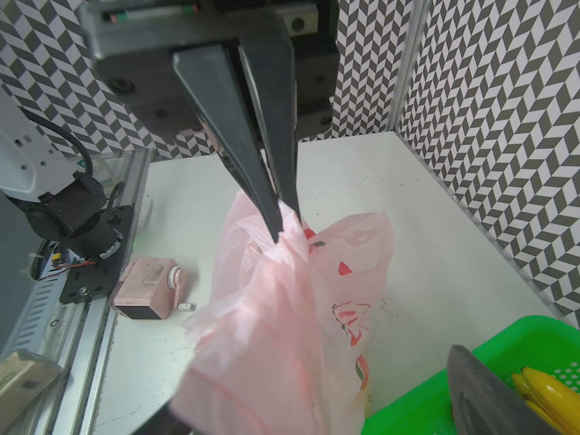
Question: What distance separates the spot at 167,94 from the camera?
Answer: 11.4 cm

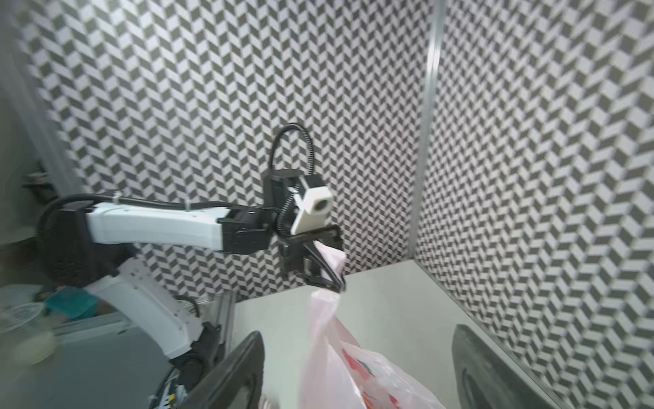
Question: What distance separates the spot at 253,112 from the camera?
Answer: 64.1 cm

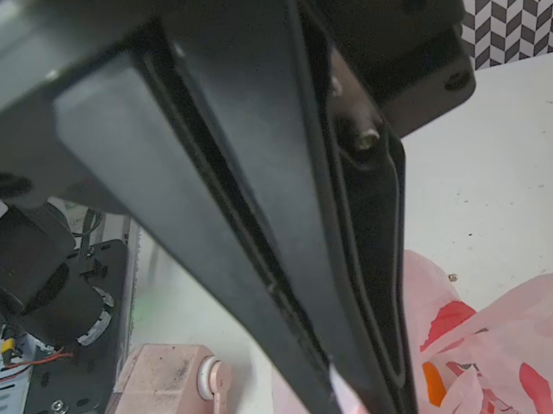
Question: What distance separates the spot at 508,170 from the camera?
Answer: 53.3 cm

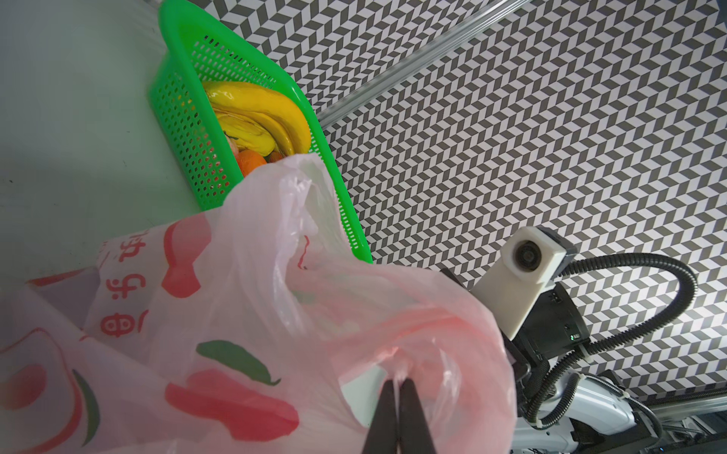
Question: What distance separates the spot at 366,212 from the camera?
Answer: 76.7 cm

